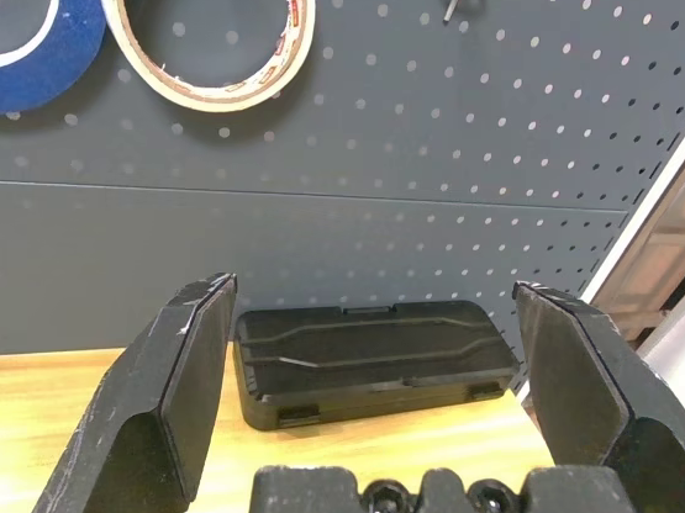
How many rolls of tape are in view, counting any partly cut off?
Two

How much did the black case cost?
Can't tell from the photo

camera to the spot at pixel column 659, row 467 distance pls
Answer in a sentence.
That's 74 mm.

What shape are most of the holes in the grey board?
Round

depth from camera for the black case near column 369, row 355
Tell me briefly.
Maybe 347 mm.

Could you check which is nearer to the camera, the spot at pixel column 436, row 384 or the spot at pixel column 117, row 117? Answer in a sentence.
The spot at pixel column 117, row 117 is nearer.

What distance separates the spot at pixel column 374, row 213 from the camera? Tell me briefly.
Roughly 335 mm from the viewpoint.

